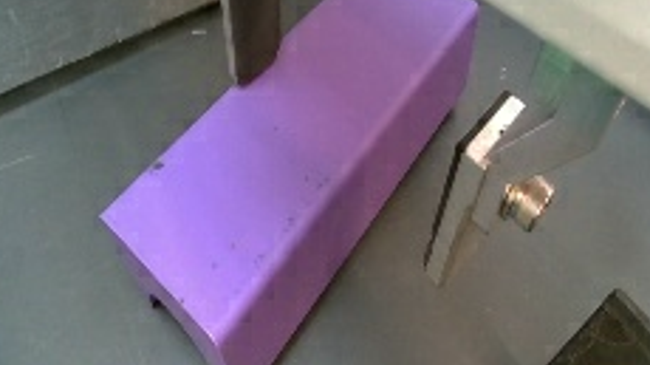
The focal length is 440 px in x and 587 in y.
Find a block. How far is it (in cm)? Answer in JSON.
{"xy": [241, 227], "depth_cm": 13.8}
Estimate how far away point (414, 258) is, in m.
0.18
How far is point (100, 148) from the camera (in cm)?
20.4
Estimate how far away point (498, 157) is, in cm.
11.0
